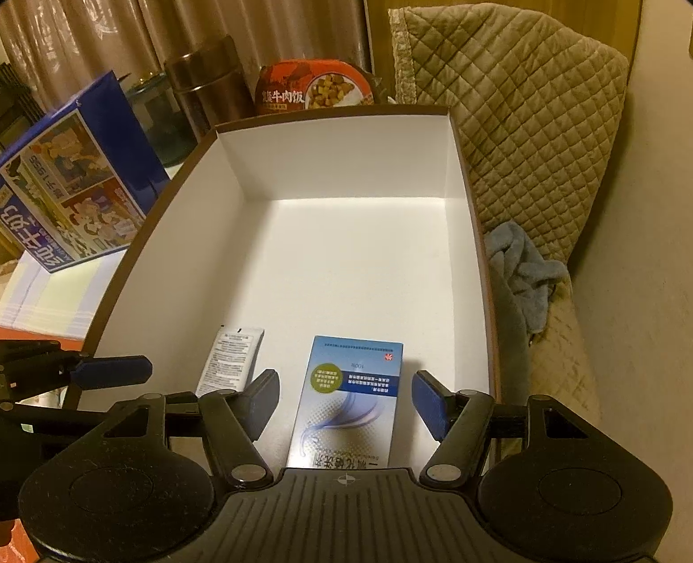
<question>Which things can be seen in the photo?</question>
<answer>The photo shows a large open white box holding a blue and white box and a small white packet, with a blue printed carton, a red food package, a metallic cylindrical container, a quilted chair cover, a grey-blue cloth, curtains and black gripper parts around it.</answer>
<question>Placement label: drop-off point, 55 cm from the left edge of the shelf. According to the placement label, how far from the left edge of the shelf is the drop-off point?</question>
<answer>The drop-off point is 55 cm from the left edge of the shelf.</answer>
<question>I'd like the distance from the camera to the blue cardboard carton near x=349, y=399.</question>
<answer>~0.206 meters</answer>
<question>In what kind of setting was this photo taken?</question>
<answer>An indoor domestic room.</answer>
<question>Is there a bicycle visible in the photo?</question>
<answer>No, there is no bicycle visible in the photo.</answer>
